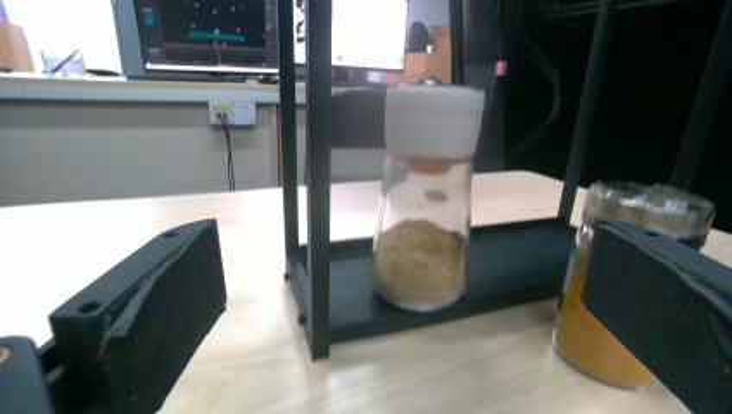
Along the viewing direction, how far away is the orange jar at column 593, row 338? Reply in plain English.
Along the camera's viewing axis, the orange jar at column 593, row 338 is 8.7 in out.

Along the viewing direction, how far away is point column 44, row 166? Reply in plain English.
Along the camera's viewing axis, point column 44, row 166 is 51.8 in out.

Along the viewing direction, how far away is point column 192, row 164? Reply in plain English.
Along the camera's viewing axis, point column 192, row 164 is 59.6 in out.

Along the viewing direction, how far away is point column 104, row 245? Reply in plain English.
Along the camera's viewing axis, point column 104, row 245 is 14.9 in out.

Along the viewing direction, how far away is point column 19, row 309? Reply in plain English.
Along the camera's viewing axis, point column 19, row 309 is 10.8 in out.

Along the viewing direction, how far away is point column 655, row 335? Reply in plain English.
Along the camera's viewing axis, point column 655, row 335 is 2.9 in out.

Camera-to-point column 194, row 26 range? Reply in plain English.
The camera's distance to point column 194, row 26 comes out to 65.1 in.

